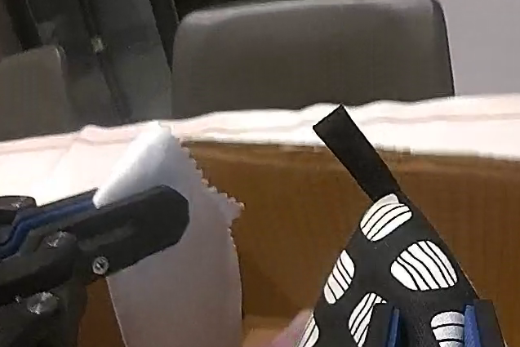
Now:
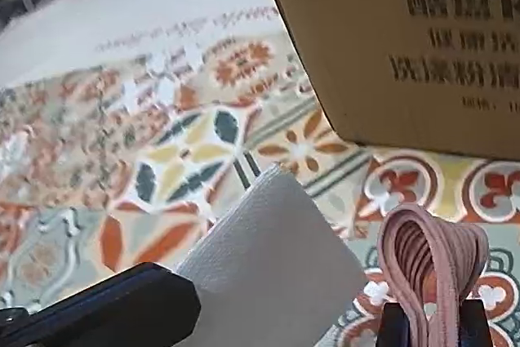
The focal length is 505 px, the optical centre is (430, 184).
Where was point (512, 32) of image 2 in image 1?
out of view
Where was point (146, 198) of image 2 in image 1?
out of view
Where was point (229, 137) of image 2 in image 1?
out of view
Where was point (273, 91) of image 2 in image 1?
out of view
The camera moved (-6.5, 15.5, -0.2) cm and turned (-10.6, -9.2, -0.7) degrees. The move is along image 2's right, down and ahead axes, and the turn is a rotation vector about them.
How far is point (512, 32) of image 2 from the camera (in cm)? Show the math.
In image 1: out of view, so can't triangulate
Depth ≈ 18.2 cm
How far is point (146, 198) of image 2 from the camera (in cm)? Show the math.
In image 1: out of view, so can't triangulate
Depth ≈ 27.8 cm
